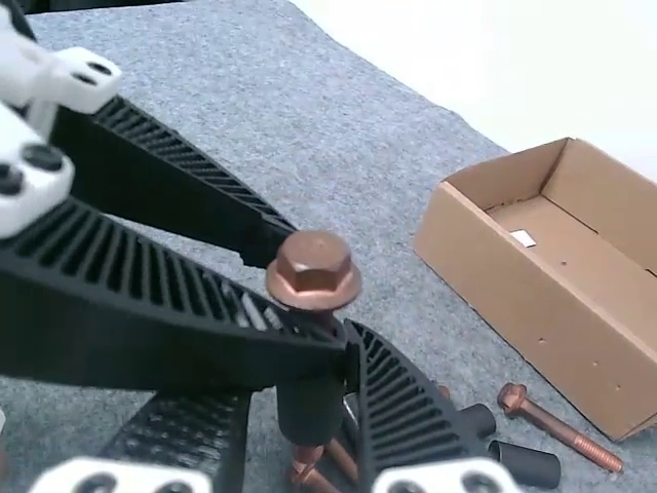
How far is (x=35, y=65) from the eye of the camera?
0.09 m

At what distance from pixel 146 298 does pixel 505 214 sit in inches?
15.29

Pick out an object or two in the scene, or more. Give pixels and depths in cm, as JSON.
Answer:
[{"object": "copper hex bolt", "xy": [313, 269], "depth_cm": 11.1}, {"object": "black sleeve", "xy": [309, 412], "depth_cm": 12.7}]

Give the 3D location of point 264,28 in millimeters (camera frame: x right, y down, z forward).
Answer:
(-80, -285, 628)

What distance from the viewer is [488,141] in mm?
523

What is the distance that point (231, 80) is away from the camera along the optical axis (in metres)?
0.51

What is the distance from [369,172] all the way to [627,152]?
241mm

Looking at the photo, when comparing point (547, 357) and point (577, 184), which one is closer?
point (547, 357)

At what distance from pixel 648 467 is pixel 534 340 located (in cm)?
9.5

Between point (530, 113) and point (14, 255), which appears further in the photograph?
point (530, 113)

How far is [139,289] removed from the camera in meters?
0.08

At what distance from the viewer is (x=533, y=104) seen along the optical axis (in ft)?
1.59

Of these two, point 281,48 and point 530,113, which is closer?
point 530,113

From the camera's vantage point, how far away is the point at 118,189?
0.388 feet

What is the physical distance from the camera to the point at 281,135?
44.8 cm

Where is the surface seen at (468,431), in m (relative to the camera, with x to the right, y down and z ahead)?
(0.026, 0.035, 0.085)

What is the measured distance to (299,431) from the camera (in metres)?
0.13

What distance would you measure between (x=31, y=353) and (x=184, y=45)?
54.2cm
